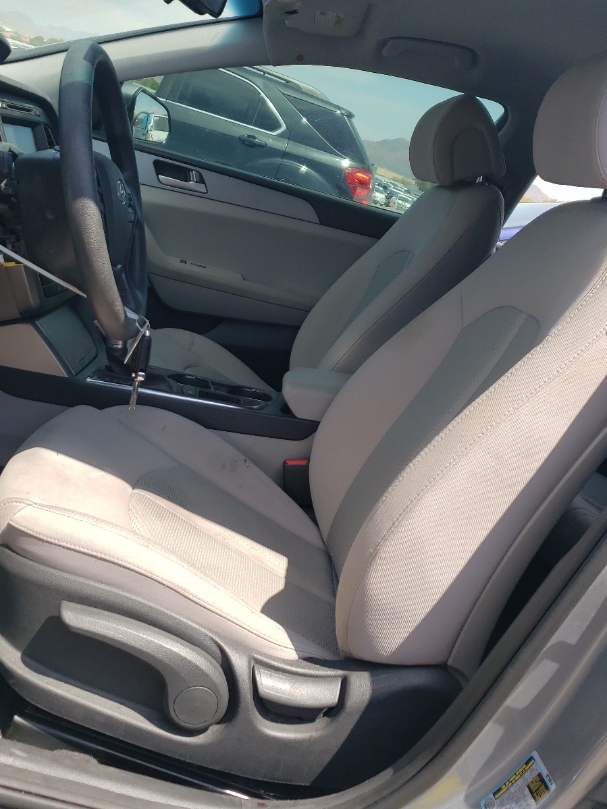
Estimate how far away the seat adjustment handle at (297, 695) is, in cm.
100.1
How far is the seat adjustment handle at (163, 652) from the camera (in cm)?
98.6
